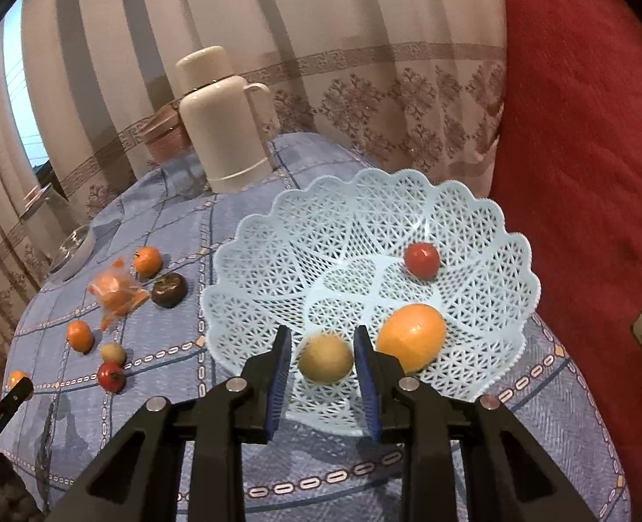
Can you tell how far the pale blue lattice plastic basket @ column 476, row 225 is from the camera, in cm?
That's 18.5cm.
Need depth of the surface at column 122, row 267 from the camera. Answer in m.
Estimated at 0.277m.
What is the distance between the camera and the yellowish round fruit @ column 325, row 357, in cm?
11.5cm.
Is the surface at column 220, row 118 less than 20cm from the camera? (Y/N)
N
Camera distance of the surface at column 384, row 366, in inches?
Around 3.6in.
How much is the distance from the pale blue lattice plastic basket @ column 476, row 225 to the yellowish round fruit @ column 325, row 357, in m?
0.156m
